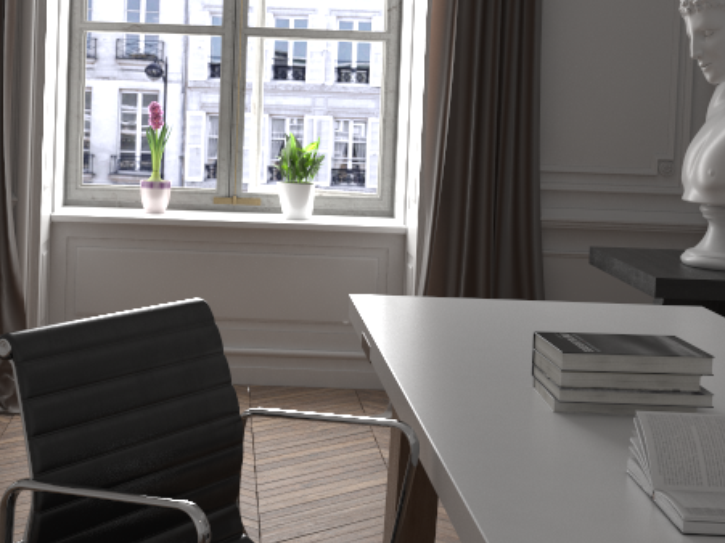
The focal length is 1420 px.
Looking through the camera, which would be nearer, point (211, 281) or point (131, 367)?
point (131, 367)

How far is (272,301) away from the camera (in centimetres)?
597

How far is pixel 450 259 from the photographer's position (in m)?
5.52

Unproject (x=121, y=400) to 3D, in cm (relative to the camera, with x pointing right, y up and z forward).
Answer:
(-36, -19, 212)

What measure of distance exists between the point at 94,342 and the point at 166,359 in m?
0.16

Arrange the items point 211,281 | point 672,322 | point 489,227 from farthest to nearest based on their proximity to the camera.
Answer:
point 211,281 → point 489,227 → point 672,322

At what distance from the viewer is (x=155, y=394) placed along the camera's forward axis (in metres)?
2.19

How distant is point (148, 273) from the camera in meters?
5.91

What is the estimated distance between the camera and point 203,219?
5854 millimetres

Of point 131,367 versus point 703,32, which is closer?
point 131,367

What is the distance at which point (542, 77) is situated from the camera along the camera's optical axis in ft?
18.4

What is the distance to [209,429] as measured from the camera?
229cm

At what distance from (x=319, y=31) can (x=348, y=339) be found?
1.34 m

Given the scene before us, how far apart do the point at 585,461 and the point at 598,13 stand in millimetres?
3709

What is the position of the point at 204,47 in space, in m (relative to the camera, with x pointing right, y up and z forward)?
(-1.00, 1.43, 8.94)

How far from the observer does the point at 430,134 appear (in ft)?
18.0

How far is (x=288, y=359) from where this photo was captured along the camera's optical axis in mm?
6001

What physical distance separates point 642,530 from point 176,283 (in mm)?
4236

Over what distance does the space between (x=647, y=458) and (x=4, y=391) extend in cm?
376

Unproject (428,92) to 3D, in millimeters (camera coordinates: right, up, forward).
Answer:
(253, 688, 5467)

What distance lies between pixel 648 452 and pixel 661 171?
12.5ft

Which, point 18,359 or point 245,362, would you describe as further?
point 245,362

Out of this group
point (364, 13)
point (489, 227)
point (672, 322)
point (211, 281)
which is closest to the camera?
point (672, 322)
